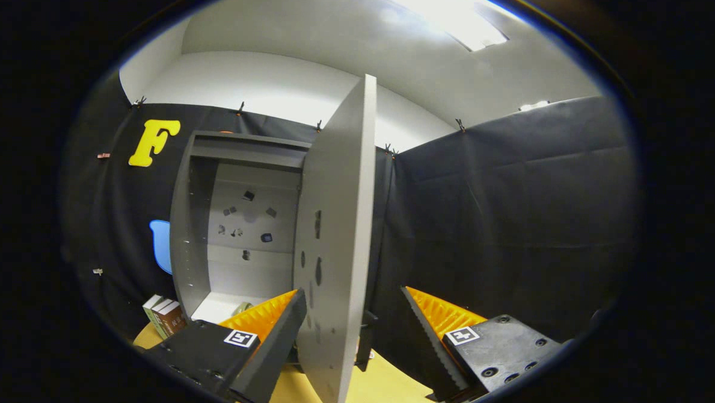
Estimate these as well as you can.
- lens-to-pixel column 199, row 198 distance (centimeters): 49.6
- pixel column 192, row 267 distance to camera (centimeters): 41.5
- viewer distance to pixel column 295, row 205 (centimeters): 78.2
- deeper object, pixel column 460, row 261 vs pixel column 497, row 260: pixel column 460, row 261
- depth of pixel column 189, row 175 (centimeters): 40.4
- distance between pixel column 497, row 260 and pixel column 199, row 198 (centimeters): 114.6
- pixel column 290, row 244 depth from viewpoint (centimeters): 74.7
